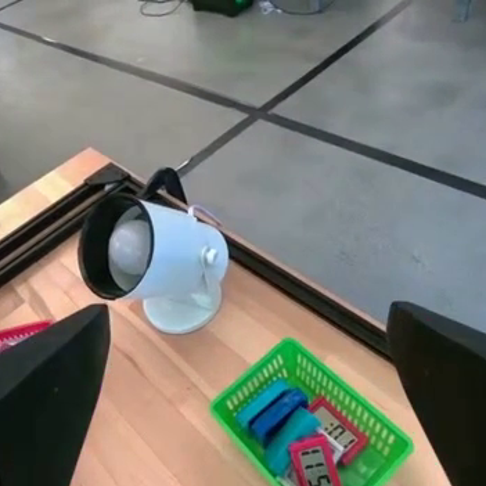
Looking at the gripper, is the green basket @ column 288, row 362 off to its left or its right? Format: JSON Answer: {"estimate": "right"}
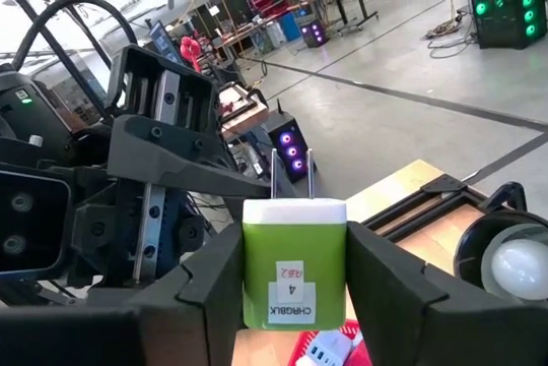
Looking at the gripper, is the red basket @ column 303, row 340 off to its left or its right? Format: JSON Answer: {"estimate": "right"}
